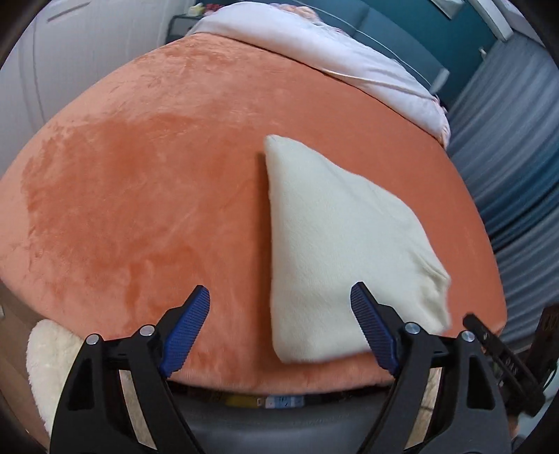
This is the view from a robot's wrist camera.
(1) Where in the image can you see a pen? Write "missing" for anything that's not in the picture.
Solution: missing
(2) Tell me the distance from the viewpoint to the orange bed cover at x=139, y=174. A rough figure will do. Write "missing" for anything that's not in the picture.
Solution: approximately 21 centimetres
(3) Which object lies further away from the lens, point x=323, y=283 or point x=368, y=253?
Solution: point x=368, y=253
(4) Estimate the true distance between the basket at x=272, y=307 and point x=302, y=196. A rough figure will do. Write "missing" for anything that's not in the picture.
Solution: missing
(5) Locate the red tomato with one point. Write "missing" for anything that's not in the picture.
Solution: missing
